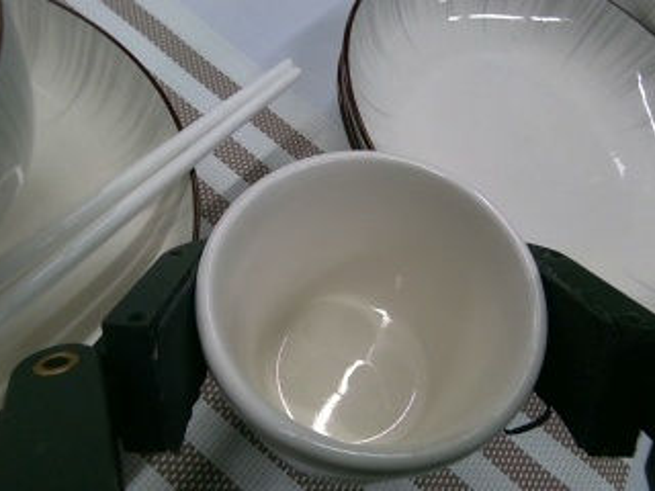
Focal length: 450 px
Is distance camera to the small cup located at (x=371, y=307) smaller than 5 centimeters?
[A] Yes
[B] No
B
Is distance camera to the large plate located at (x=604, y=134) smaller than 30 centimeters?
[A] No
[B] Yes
B
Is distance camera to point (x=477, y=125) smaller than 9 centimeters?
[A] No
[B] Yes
A
